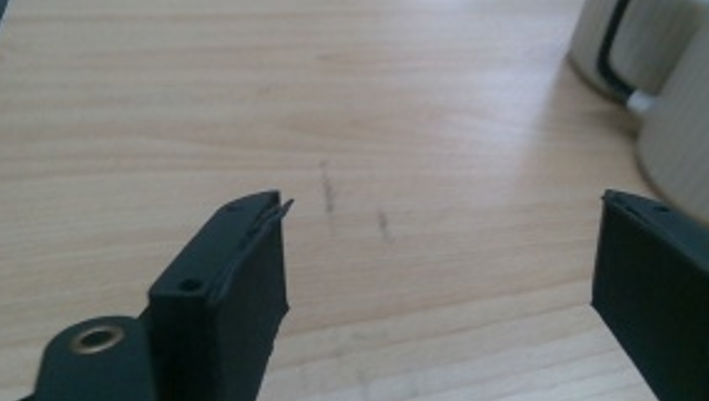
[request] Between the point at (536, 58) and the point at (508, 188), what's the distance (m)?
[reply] approx. 0.115 meters
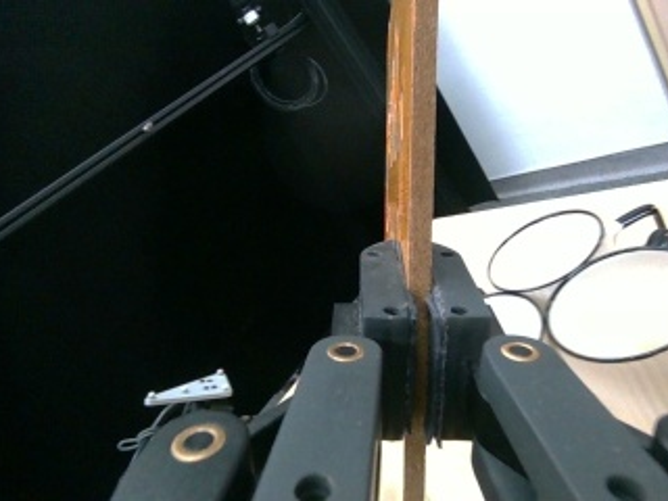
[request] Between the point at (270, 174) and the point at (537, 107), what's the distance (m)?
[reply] approx. 0.967 meters
